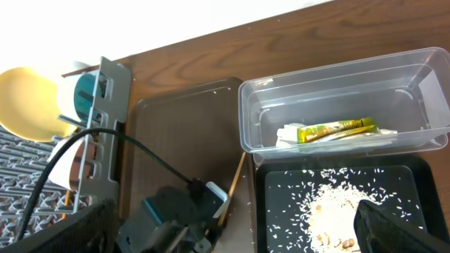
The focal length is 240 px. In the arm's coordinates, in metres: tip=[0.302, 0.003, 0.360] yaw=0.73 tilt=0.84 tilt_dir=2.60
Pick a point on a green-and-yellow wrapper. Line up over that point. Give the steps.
Green-and-yellow wrapper: at (311, 133)
Spot straight below the gripper: (297, 223)
Offset right in the picture: about 0.038 m
Offset up in the picture: about 0.151 m
Picture right, in the arm's axes = (cos(yaw), sin(yaw)) = (cos(0.73), sin(0.73)) = (0.745, 0.667)
Picture up, in the arm's axes = (-sin(yaw), cos(yaw)) = (-0.667, 0.745)
Move = offset right * picture right + offset up * picture up = 0.038 * (0.745, 0.667) + 0.151 * (-0.667, 0.745) = (-0.072, 0.138) m
New position = tip + move = (0.302, 0.003) + (-0.072, 0.138) = (0.230, 0.141) m
Length of the move = sqrt((-0.072)^2 + 0.138^2) = 0.156 m
Lined up before moving (within 0.02 m)? 0.156 >= 0.02, so no
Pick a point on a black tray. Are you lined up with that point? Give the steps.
Black tray: at (414, 187)
Spot straight below the gripper: (297, 223)
Offset right in the picture: about 0.187 m
Offset up in the picture: about 0.056 m
Picture right, in the arm's axes = (cos(yaw), sin(yaw)) = (cos(0.73), sin(0.73)) = (0.745, 0.667)
Picture up, in the arm's axes = (-sin(yaw), cos(yaw)) = (-0.667, 0.745)
Move = offset right * picture right + offset up * picture up = 0.187 * (0.745, 0.667) + 0.056 * (-0.667, 0.745) = (0.102, 0.166) m
New position = tip + move = (0.302, 0.003) + (0.102, 0.166) = (0.404, 0.169) m
Length of the move = sqrt(0.102^2 + 0.166^2) = 0.195 m
Lined up (within 0.02 m)? 0.195 >= 0.02, so no
